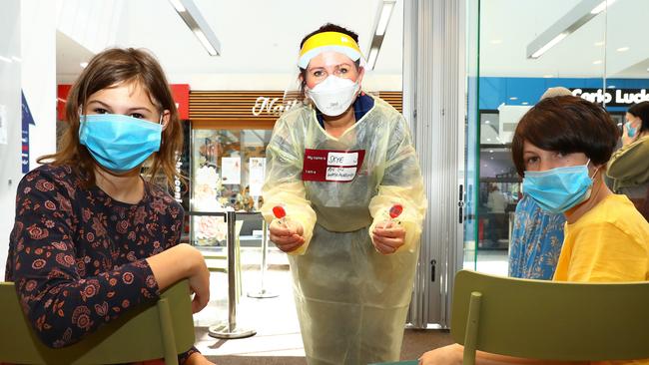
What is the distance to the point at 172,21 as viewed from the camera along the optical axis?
22.9 ft

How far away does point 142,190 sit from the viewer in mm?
1303

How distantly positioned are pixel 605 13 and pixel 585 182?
2153 mm

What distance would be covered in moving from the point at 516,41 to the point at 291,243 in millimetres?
2223

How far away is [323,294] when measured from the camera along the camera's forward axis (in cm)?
193

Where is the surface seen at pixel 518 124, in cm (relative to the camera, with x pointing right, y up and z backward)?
(51, 15, -145)

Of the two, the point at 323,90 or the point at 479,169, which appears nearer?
the point at 323,90

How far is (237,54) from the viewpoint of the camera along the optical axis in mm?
8258

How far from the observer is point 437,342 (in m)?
4.07

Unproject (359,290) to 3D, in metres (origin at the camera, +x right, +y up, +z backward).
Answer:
(0.12, -0.38, -1.91)

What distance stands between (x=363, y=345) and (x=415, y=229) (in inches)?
19.5

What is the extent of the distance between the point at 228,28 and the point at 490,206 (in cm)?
511

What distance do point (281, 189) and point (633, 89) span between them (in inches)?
88.5

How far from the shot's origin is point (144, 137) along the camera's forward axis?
4.11 ft

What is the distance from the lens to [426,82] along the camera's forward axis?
4.34 meters

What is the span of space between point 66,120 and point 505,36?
2.66 m

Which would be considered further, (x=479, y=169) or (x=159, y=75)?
(x=479, y=169)

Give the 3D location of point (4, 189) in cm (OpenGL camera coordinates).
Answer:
(-176, -4, -302)

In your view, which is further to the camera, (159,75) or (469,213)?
(469,213)

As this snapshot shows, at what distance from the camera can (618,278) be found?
1062 millimetres

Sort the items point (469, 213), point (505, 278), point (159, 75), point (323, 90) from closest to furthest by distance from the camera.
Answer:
point (505, 278), point (159, 75), point (323, 90), point (469, 213)

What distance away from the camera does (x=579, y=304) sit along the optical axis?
911 mm

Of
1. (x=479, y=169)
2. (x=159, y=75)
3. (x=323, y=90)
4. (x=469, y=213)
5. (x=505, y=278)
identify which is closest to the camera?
(x=505, y=278)
